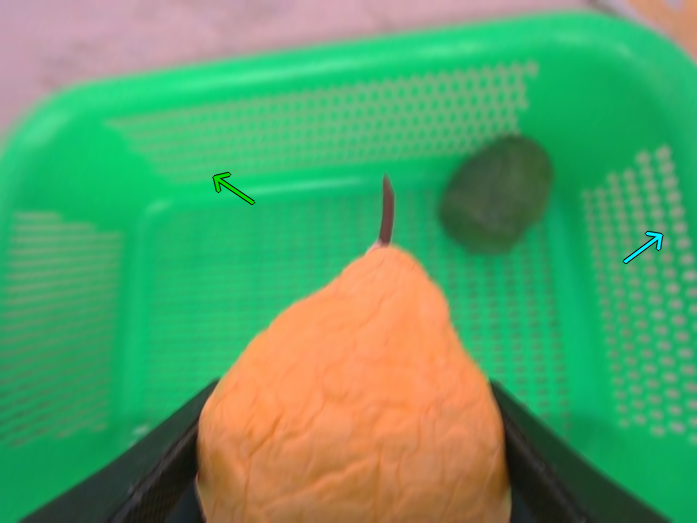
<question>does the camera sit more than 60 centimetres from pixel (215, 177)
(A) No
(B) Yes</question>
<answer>A</answer>
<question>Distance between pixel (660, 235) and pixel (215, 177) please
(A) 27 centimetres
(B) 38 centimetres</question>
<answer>A</answer>
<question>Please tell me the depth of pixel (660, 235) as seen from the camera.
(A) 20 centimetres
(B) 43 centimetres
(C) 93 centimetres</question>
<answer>A</answer>
